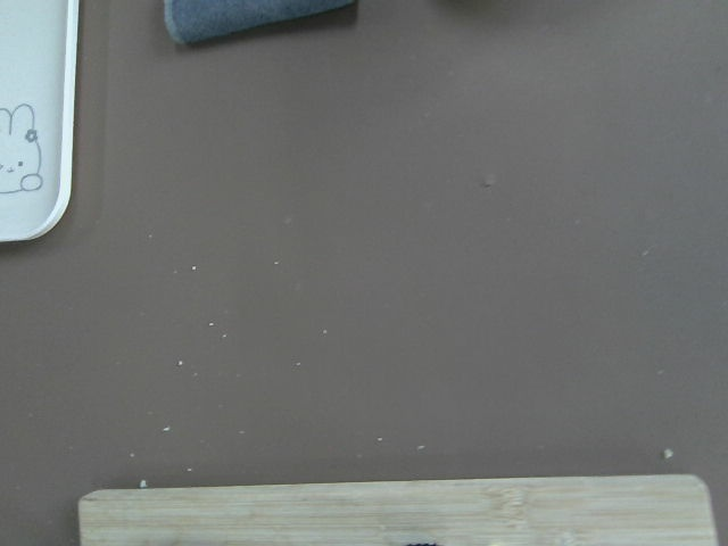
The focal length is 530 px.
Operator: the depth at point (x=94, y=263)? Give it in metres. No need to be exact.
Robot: 0.34
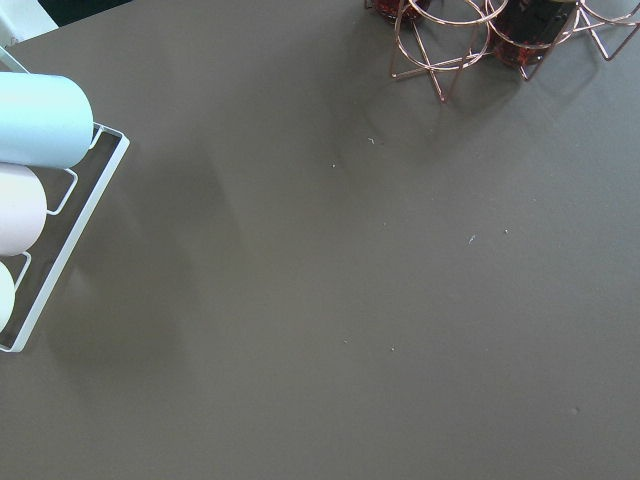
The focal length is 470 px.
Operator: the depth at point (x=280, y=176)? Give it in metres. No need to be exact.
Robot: 0.46
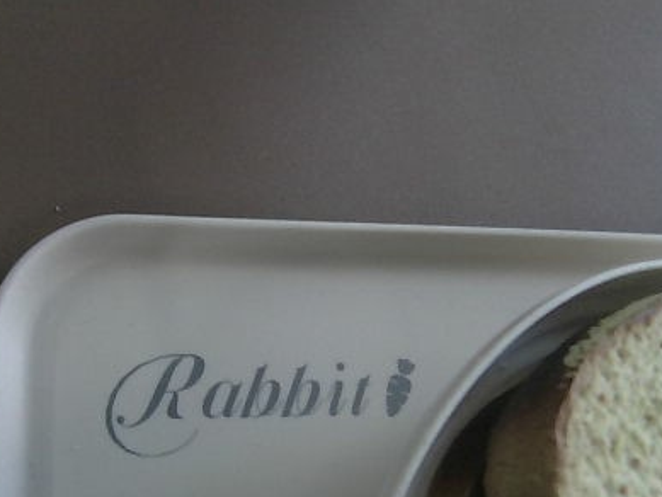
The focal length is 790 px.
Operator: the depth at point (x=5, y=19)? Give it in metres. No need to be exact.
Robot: 0.23
